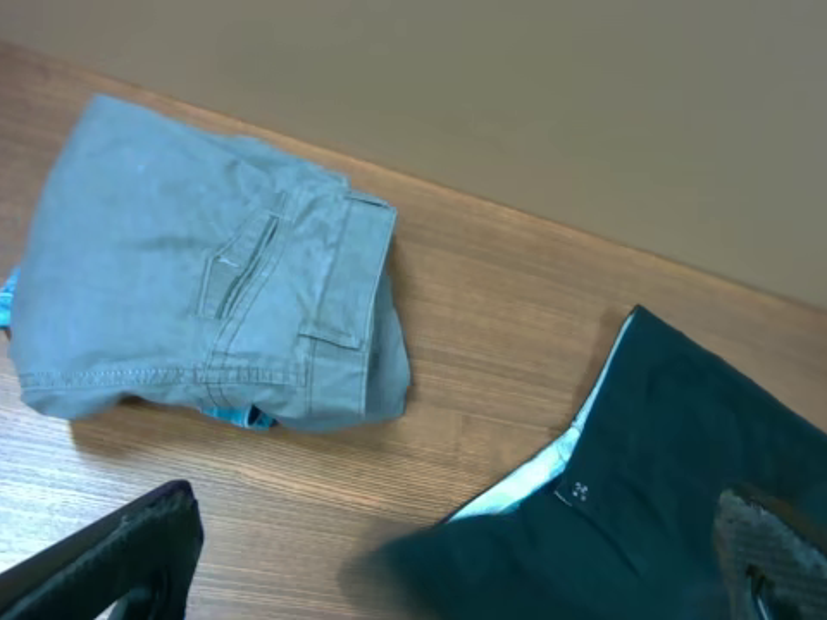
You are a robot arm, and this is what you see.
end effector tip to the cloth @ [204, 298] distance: 34.3 cm.
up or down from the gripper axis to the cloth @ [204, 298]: Down.
